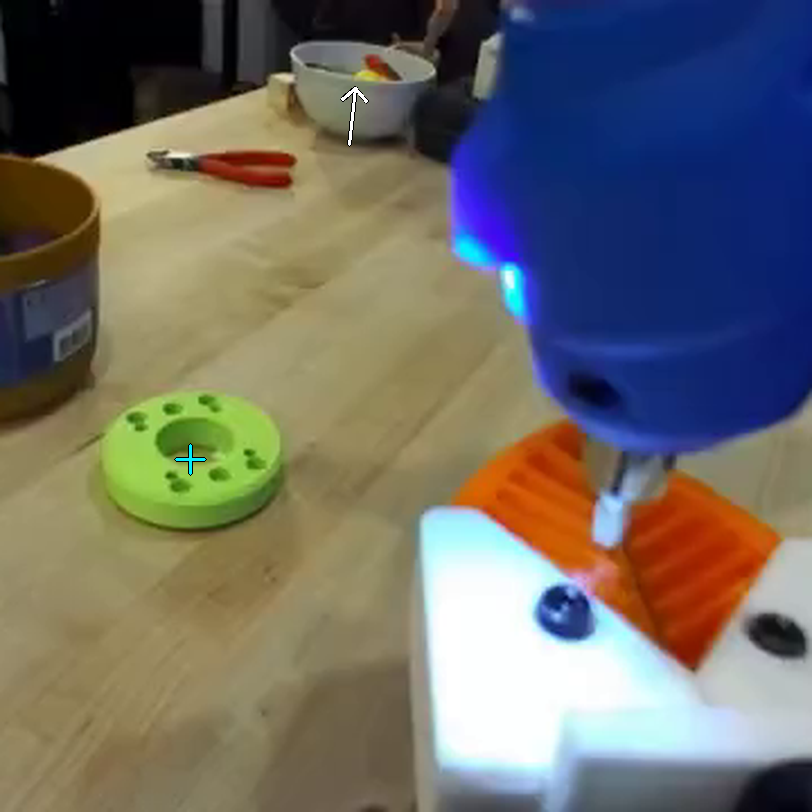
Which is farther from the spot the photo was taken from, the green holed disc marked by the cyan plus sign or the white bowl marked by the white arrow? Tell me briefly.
The more distant is the white bowl.
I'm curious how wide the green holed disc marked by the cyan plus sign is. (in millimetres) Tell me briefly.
Best guess: 87 mm.
